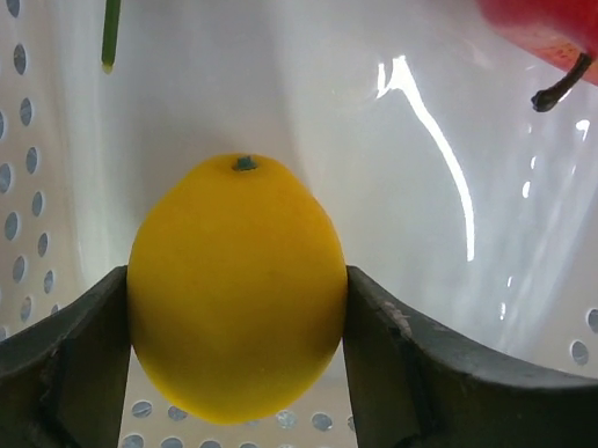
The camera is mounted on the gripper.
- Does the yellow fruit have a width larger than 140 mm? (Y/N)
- N
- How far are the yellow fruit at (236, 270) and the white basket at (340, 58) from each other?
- 75 mm
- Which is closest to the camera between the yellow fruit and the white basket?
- the yellow fruit
